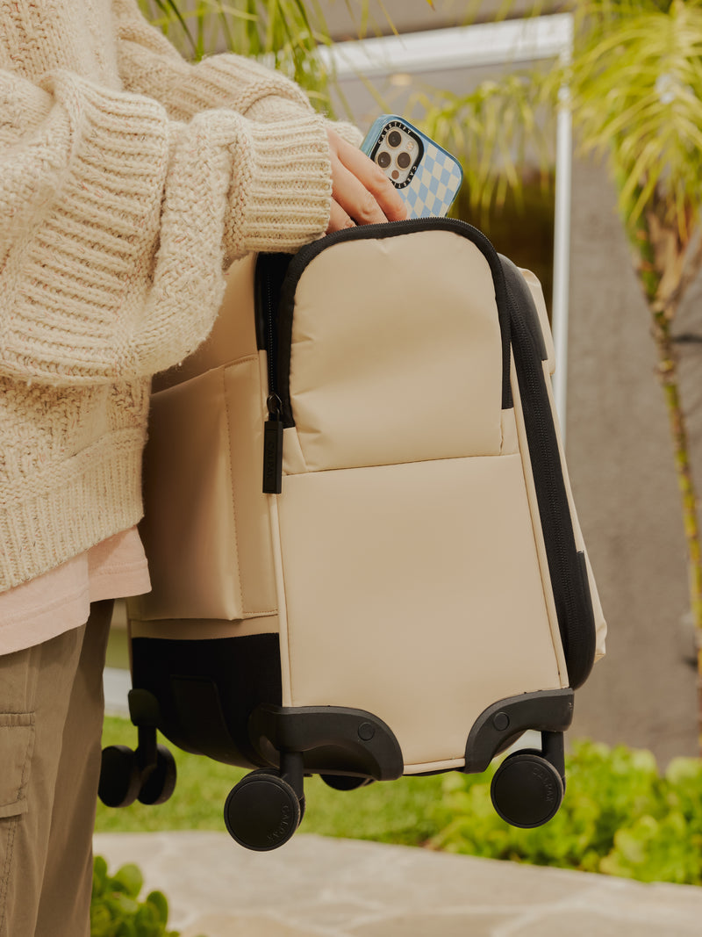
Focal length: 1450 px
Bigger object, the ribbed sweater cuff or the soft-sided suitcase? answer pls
soft-sided suitcase
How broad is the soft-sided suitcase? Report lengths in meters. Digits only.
0.344
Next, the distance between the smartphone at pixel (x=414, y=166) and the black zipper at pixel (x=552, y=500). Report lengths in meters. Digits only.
0.305
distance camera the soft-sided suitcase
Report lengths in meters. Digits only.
1.102
